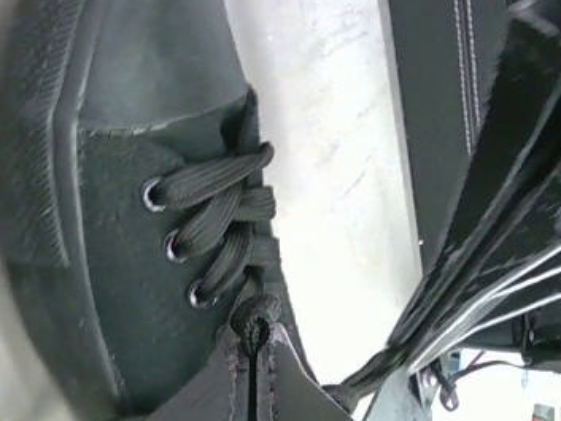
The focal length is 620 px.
What's the camera depth reading for point (x=178, y=334)? 0.178 m
What's the camera depth reading for point (x=37, y=115)? 0.151 m
What's the camera depth reading for point (x=332, y=359)? 0.369 m
What's the camera depth reading for point (x=318, y=45)? 0.345 m
What's the camera depth reading for point (x=329, y=413)? 0.088 m
What's the camera depth reading for point (x=253, y=126)? 0.194 m
Determine the distance from point (x=199, y=412) to point (x=332, y=359). 0.291 m
